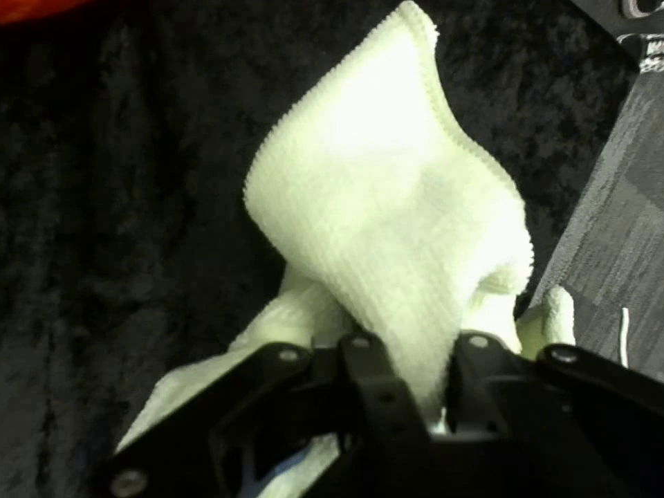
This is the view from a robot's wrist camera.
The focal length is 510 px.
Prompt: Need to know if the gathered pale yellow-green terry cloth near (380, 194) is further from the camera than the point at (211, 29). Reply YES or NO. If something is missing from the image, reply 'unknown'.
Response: NO

